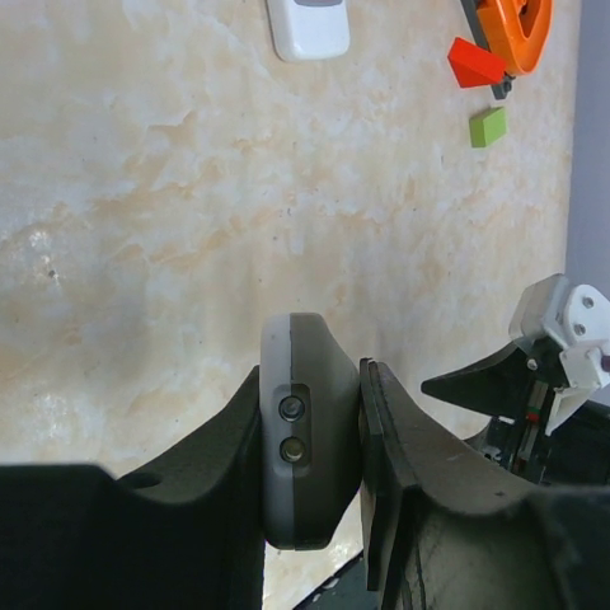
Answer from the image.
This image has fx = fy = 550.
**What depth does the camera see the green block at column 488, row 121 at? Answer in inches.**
19.4

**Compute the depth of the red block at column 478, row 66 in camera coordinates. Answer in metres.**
0.453

